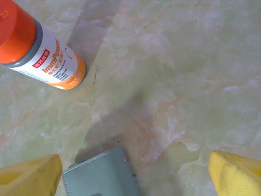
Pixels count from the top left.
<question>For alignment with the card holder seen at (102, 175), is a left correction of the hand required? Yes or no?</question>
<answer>Yes</answer>
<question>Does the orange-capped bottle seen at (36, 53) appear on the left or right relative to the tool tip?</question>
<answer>Left</answer>
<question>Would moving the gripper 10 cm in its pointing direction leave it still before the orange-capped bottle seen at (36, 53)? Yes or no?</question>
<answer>No</answer>
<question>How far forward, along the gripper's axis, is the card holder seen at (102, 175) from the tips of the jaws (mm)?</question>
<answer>Around 46 mm</answer>
